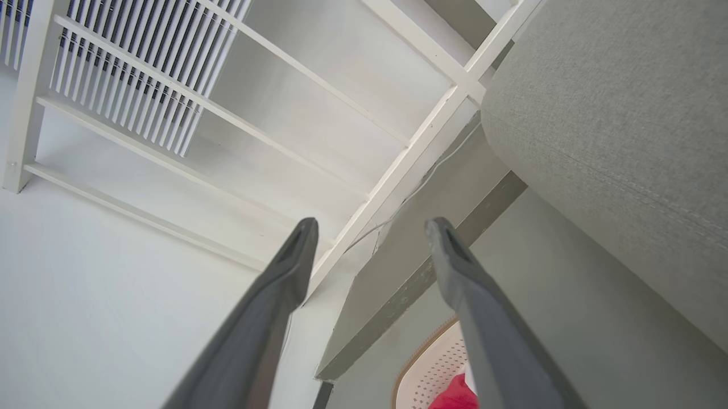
[request] I'm trying to tell which is farther from the camera, the surface at (608,16) or the surface at (414,347).
[reply] From the camera's viewpoint, the farther of the surface at (608,16) and the surface at (414,347) is the surface at (414,347).
[request] What's the camera's distance to the surface at (595,68), in millimetres?
[reply] From where the picture was taken, the surface at (595,68) is about 236 millimetres away.
[request] How far does the surface at (180,105) lie from the point of view of this shot, in millimetres?
[reply] The depth of the surface at (180,105) is 707 millimetres.
[request] I want to know how far the surface at (547,118) is from the camera. Give it in millimetres.
[reply] The surface at (547,118) appears at a camera distance of 278 millimetres.
